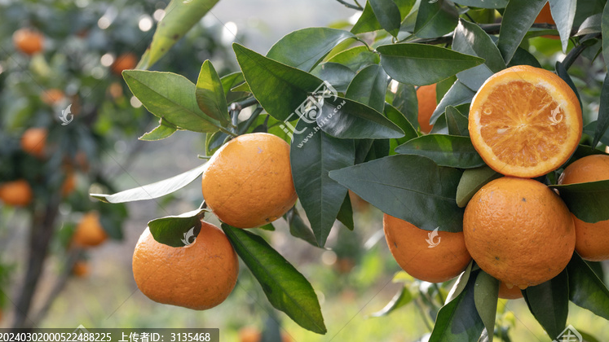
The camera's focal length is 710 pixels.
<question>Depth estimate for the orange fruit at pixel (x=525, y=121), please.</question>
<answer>approx. 462 mm</answer>
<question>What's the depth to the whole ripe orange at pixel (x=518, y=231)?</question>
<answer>approx. 429 mm</answer>
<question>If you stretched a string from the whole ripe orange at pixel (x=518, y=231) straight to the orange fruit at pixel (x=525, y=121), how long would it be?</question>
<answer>approx. 75 mm</answer>
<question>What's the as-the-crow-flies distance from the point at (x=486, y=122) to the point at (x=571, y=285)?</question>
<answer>approx. 133 mm</answer>
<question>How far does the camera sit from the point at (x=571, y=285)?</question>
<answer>approx. 478 mm</answer>
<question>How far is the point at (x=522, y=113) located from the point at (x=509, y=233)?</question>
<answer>approx. 81 mm</answer>
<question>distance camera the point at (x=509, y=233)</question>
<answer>approx. 428 mm</answer>
